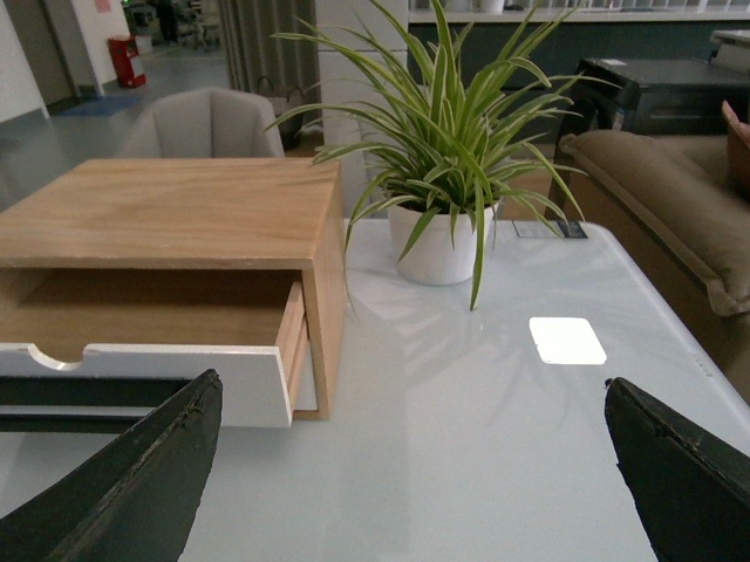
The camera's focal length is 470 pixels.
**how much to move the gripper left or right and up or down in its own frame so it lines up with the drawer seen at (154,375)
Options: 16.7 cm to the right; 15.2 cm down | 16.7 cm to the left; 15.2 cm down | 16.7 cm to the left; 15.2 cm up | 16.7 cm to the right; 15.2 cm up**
16.7 cm to the left; 15.2 cm down

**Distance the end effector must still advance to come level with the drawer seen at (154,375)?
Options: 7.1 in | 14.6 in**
7.1 in

